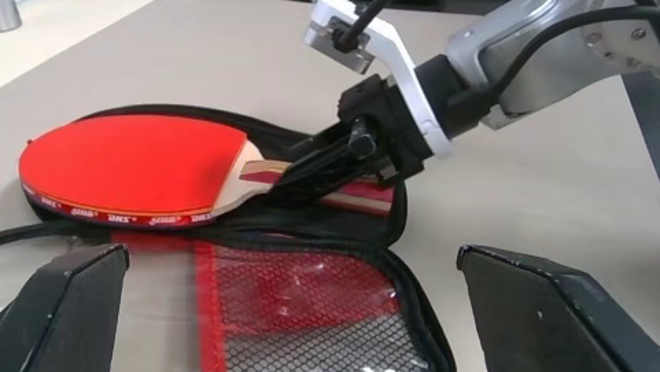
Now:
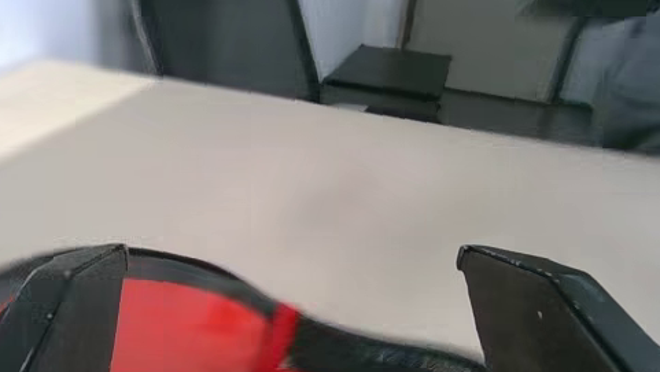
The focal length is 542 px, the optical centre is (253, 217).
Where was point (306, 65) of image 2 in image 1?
out of view
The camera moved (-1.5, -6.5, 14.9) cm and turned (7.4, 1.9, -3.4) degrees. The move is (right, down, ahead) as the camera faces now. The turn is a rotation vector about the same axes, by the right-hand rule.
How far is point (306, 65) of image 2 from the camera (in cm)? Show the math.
In image 1: out of view, so can't triangulate
Depth ≈ 106.1 cm
